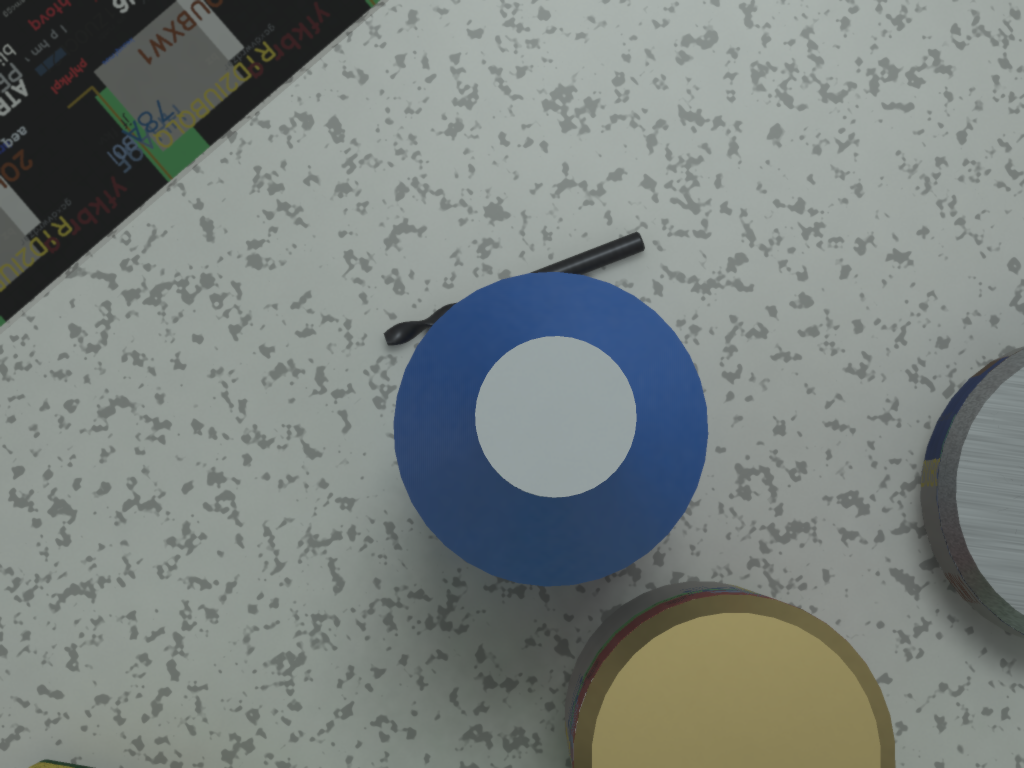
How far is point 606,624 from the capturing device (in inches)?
24.65

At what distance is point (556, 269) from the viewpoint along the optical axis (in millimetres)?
650

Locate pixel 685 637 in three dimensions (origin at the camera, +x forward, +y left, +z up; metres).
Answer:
(0.541, -0.040, -0.058)

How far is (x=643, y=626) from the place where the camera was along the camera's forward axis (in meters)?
0.544

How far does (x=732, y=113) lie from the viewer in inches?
25.91

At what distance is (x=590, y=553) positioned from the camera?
0.490 metres

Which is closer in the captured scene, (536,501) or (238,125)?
(536,501)

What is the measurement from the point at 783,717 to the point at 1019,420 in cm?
12.5

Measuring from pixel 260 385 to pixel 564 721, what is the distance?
12.5cm

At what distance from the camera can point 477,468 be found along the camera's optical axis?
1.544 ft

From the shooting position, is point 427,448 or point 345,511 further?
point 345,511

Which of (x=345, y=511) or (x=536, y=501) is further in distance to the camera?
(x=345, y=511)

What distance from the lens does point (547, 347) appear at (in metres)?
0.440

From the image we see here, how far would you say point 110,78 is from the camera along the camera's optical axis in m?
1.597

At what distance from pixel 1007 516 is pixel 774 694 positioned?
110 millimetres

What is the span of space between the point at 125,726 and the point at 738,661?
0.637 ft

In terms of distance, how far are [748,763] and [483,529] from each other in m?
0.098

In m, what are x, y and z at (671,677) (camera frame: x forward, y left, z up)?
(0.540, -0.036, -0.067)

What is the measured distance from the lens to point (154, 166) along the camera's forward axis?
1.594m

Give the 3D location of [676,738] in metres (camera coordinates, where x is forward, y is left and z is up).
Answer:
(0.540, -0.038, -0.081)

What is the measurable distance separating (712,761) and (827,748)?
0.026m
